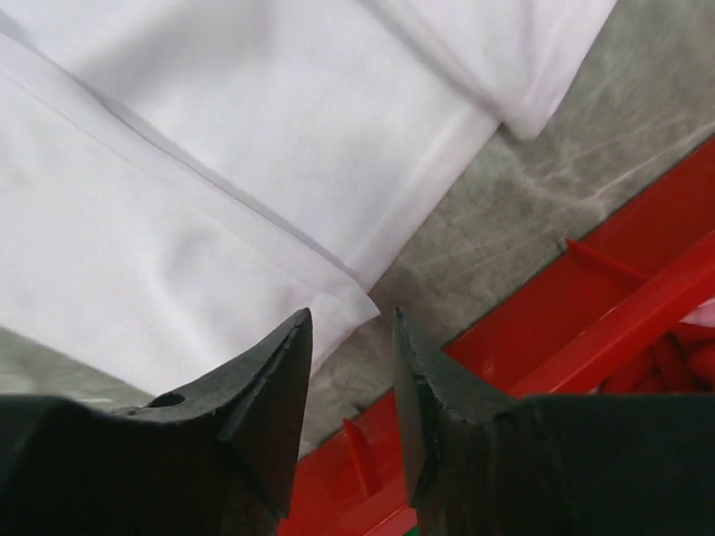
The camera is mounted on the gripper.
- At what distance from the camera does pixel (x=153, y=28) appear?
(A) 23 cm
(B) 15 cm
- B
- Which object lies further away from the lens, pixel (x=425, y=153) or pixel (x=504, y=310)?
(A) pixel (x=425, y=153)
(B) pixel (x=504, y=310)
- B
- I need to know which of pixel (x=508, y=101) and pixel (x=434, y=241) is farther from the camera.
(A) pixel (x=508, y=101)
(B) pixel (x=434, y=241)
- B
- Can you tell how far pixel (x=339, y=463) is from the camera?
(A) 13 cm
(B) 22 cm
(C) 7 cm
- B
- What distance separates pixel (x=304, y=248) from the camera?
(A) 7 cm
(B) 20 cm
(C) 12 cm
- B
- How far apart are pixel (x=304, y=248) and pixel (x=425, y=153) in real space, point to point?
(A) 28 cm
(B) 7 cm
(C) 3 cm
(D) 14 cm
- B
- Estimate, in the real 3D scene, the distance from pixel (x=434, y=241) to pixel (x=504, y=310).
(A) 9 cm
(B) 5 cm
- B
